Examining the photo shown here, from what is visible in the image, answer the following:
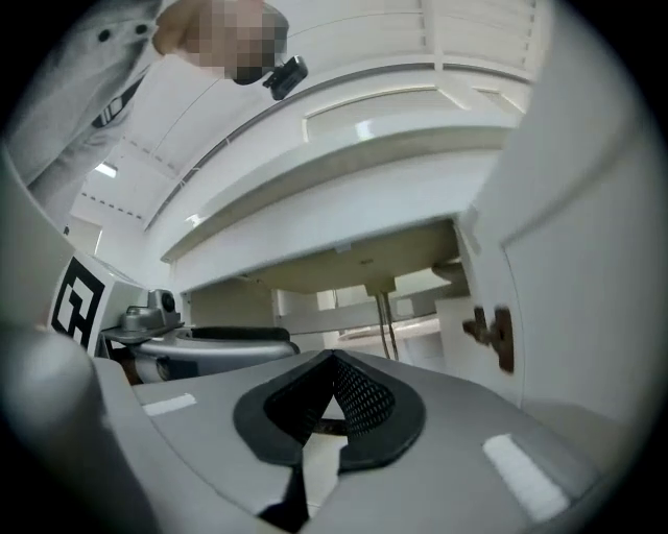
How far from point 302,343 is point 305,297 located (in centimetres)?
20.9

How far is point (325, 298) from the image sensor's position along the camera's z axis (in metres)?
0.700

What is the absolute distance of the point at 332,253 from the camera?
24.7cm

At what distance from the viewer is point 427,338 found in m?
0.533

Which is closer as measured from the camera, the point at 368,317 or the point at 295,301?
the point at 368,317

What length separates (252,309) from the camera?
582 millimetres

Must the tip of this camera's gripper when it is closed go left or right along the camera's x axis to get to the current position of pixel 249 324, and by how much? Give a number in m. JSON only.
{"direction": "left", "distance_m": 0.326}

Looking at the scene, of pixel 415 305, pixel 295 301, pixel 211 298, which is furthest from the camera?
pixel 295 301

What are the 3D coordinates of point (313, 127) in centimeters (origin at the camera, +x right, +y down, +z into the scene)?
(-20.7, -137.9, 123.6)

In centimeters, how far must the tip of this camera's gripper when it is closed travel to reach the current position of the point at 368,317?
49.7

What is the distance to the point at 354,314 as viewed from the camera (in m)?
0.586

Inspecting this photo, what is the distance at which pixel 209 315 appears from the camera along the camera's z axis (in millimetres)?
415

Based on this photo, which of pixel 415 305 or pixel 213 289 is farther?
pixel 415 305

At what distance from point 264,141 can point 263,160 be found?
322 mm

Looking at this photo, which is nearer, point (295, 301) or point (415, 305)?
point (415, 305)

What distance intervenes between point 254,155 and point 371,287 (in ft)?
5.068

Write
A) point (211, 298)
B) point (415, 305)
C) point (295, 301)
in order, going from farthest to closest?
1. point (295, 301)
2. point (415, 305)
3. point (211, 298)

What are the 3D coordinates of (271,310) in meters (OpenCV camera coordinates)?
(-0.289, 0.192, 0.684)

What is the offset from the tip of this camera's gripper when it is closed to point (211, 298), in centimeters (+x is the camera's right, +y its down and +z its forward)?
(-39.6, 4.6, 32.8)

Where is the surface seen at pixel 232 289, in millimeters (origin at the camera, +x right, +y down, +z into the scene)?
(-376, 77, 518)

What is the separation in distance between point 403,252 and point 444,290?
38.7cm

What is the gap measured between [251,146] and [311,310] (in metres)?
1.679

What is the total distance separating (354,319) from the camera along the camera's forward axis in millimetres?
583

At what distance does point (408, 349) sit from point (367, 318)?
0.213 meters

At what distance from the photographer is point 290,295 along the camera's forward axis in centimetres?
72.4

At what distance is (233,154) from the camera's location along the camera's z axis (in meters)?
1.314
